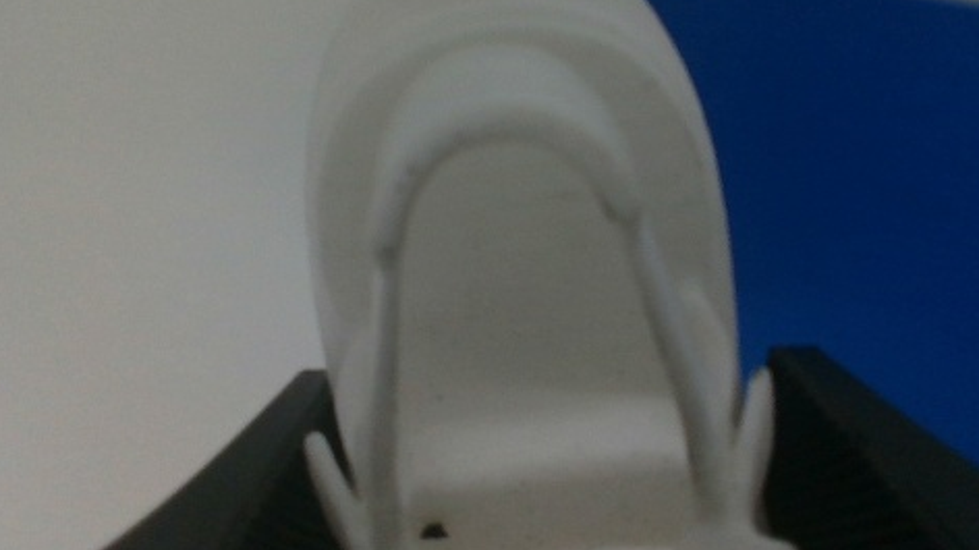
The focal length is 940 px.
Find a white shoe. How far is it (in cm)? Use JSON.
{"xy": [511, 430], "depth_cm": 10.7}
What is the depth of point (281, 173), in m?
0.19
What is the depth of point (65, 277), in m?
0.19
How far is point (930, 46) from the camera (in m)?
0.18
